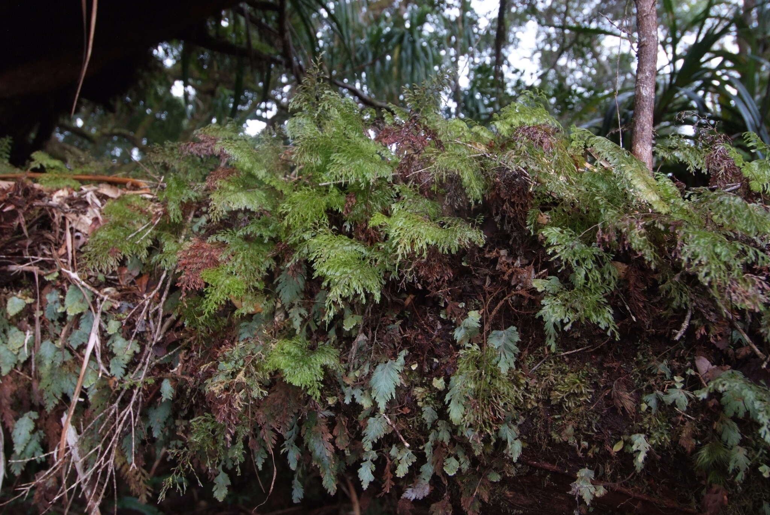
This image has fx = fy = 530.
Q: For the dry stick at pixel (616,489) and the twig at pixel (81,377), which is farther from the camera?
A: The farther one is the twig.
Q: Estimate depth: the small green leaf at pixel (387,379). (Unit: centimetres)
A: Somewhere near 47.5 cm.
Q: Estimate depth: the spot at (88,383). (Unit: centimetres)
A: The camera is 57.6 cm from the spot at (88,383).
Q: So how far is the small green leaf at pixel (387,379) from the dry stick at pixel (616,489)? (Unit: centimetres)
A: approx 21.2 cm
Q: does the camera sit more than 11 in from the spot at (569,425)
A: yes
